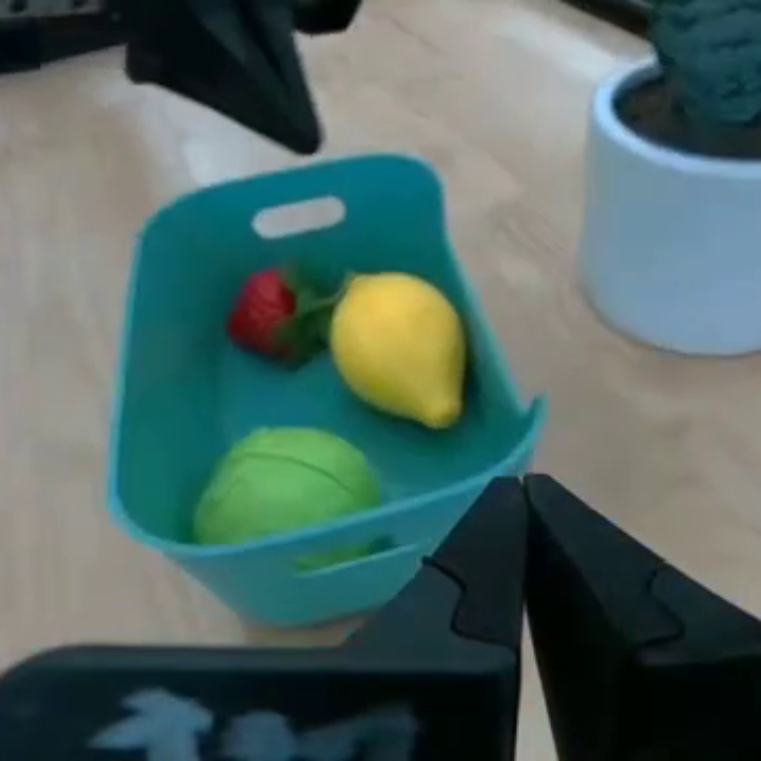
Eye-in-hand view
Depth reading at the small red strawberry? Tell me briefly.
Estimated at 24.7 cm.
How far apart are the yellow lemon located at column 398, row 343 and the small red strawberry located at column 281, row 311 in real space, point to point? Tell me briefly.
It's about 5.7 cm.
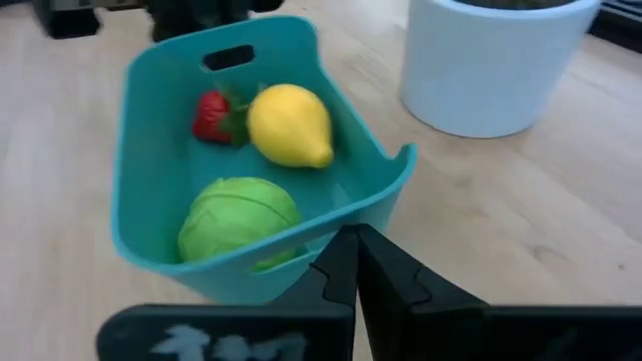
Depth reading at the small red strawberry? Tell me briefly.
Estimated at 19.8 cm.
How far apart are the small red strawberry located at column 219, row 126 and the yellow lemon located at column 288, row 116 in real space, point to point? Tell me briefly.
It's about 5.7 cm.
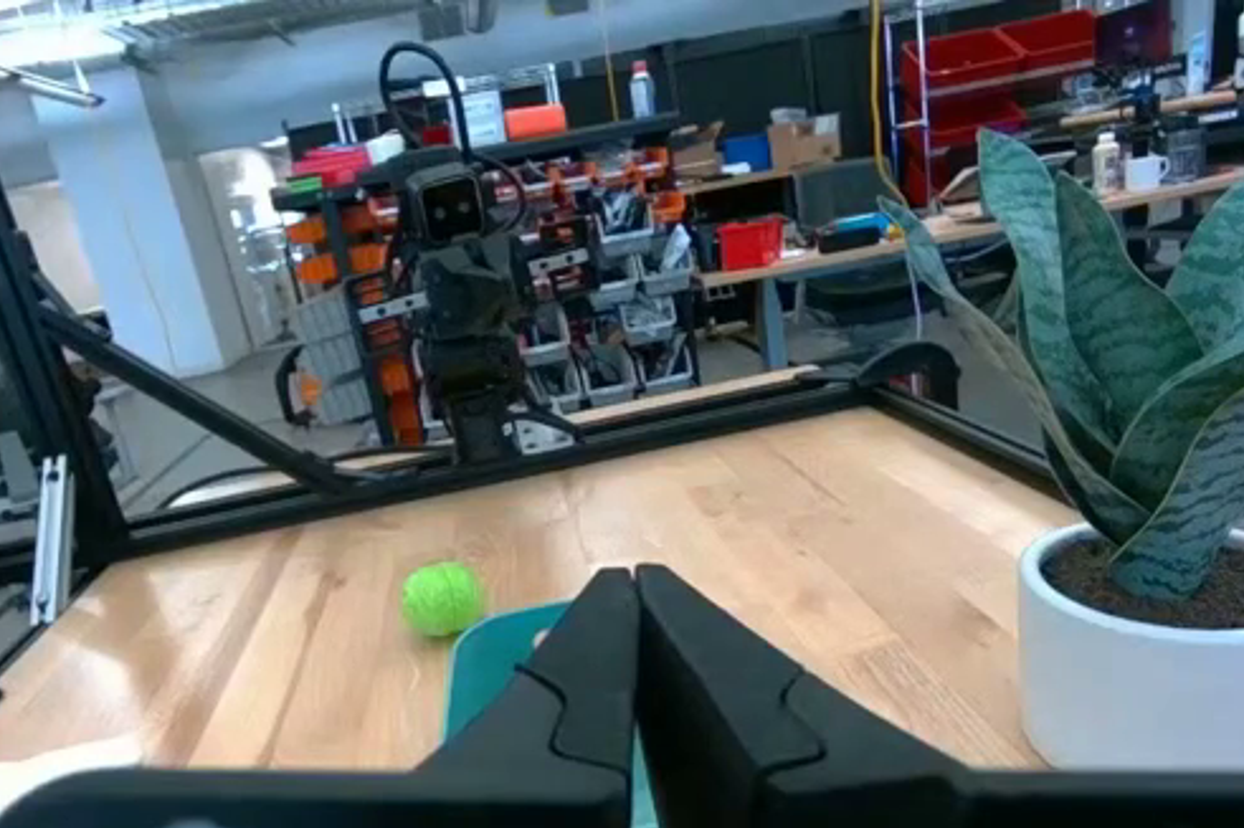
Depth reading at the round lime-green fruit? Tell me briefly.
Estimated at 49.8 cm.
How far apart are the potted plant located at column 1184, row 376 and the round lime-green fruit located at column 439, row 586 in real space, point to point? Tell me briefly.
It's about 37.6 cm.
